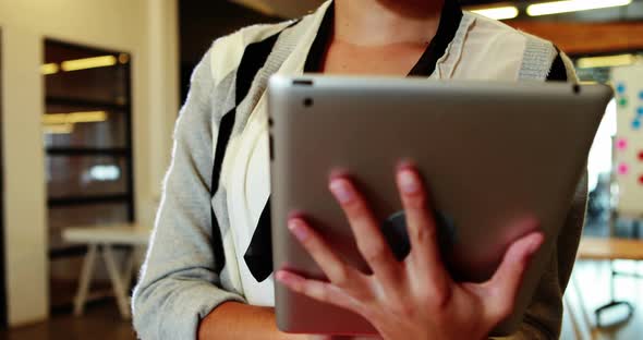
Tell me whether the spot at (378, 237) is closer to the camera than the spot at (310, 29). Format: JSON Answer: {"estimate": true}
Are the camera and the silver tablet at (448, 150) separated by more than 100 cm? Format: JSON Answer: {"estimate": false}
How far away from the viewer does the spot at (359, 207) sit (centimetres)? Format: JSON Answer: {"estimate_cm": 54.8}
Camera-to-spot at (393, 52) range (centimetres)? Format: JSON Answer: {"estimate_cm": 62.9}
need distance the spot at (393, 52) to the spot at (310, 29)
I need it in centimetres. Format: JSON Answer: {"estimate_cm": 5.9}
